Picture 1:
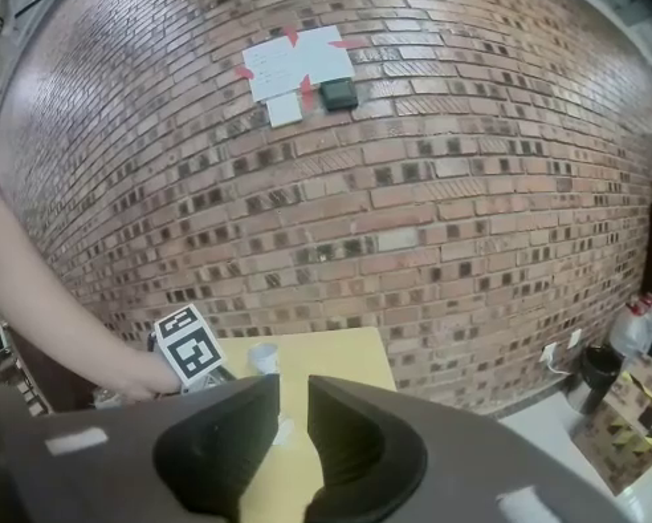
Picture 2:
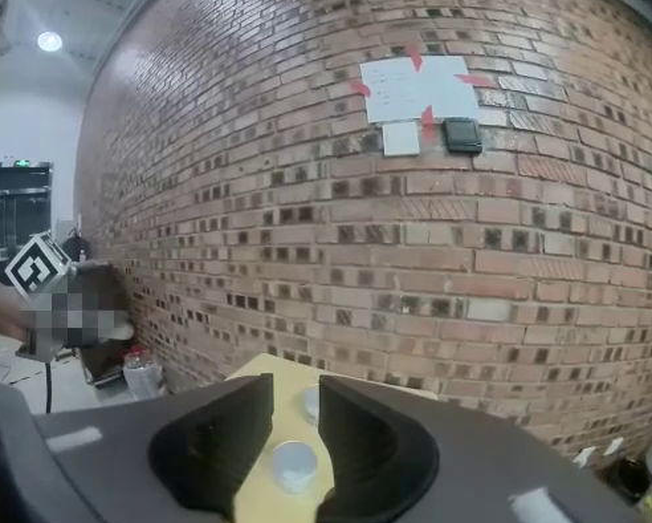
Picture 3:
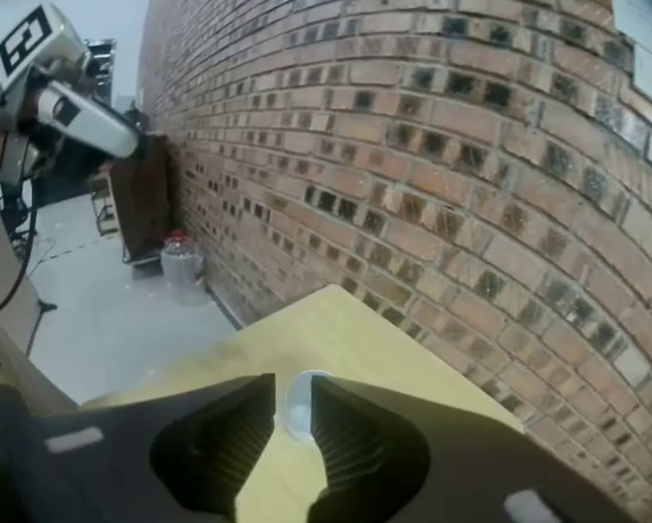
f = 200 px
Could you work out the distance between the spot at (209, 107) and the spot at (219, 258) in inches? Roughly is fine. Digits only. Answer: 31
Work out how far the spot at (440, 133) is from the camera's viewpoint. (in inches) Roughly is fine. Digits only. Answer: 12
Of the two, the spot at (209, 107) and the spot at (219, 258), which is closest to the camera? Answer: spot at (209, 107)
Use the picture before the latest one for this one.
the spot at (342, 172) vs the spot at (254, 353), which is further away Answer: spot at (254, 353)
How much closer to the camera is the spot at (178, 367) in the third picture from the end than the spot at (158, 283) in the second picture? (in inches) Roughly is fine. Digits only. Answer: 29
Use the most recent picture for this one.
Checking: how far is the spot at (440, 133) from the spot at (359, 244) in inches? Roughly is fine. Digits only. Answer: 11
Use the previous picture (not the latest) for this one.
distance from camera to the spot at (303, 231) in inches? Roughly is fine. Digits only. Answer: 23
